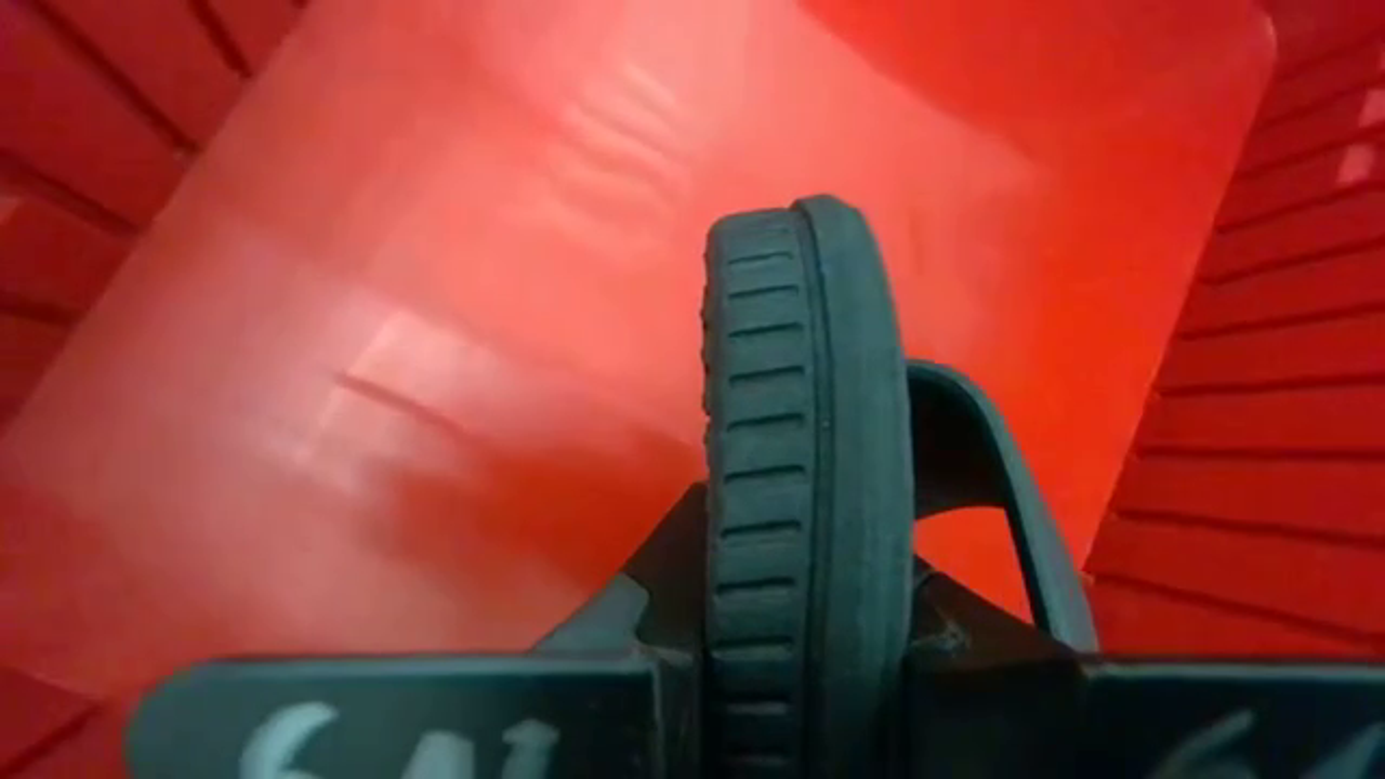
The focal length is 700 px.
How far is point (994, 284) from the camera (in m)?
0.32
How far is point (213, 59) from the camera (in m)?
0.21
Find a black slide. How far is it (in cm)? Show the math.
Pixel: (806, 399)
Endpoints: (709, 488), (912, 487)
Size in the image = √((912 - 709)² + (488 - 487)²) = 203 px
True size ≈ 2.0 cm
Distance from the camera = focal length × true size / size in the image = 700 × 2.0 / 203 = 6.9 cm
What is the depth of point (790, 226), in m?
0.09
